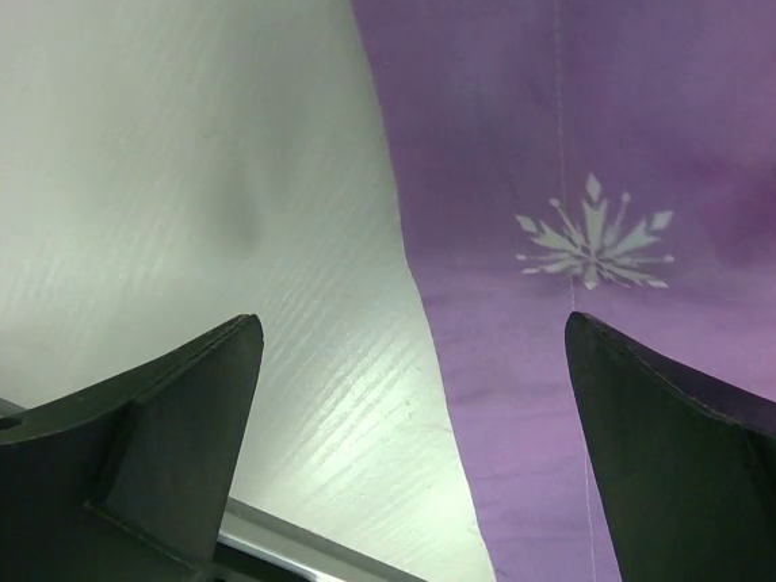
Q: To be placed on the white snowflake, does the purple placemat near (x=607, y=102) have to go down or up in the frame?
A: down
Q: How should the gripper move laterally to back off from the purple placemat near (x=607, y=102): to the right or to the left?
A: left
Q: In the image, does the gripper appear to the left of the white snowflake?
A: Yes.
